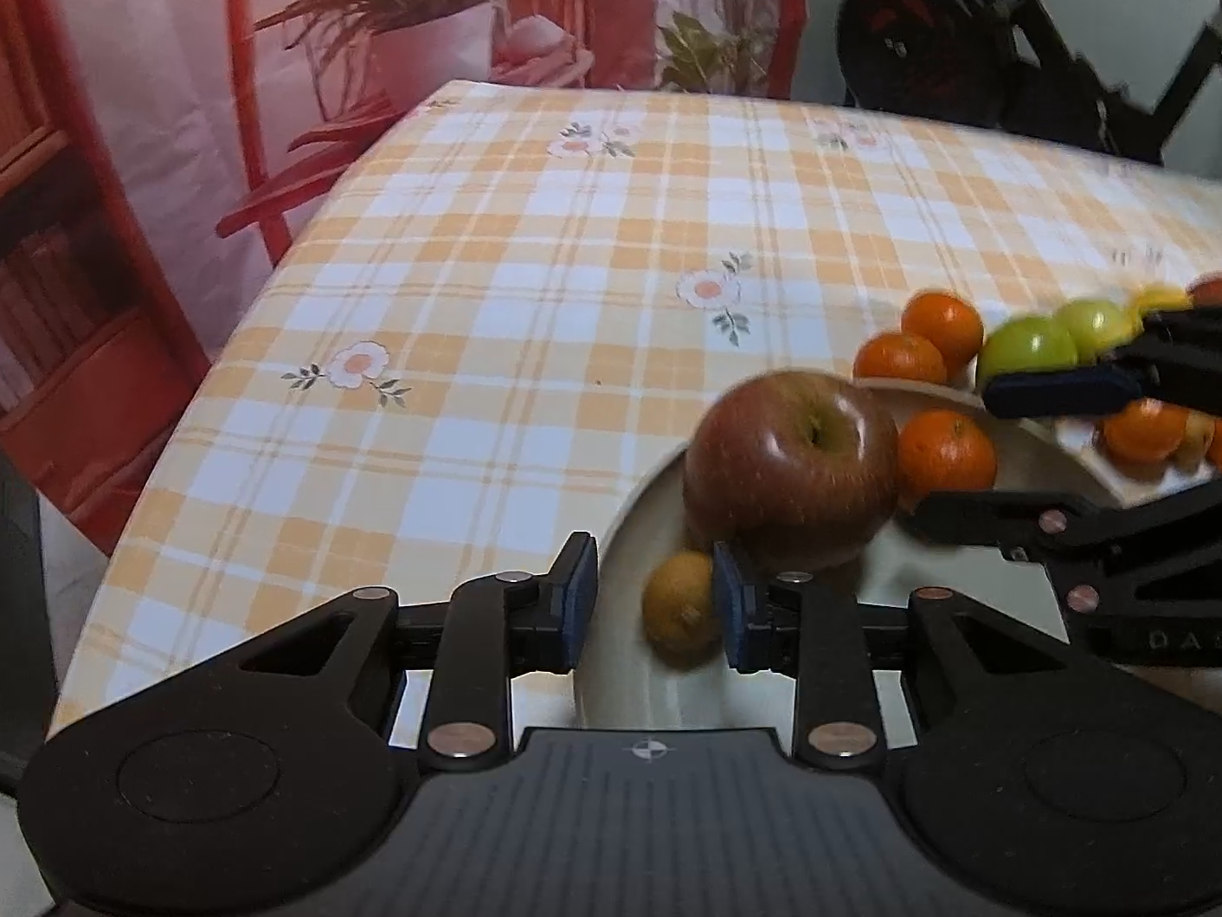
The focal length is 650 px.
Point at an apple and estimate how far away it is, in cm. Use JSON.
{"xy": [793, 456], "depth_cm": 16.5}
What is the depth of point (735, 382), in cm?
26.7
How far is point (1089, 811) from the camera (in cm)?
4.1
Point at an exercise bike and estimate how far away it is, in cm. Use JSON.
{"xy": [927, 22], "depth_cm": 115.9}
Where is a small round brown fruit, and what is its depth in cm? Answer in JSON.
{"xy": [677, 597], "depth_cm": 16.8}
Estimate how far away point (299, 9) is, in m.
0.40
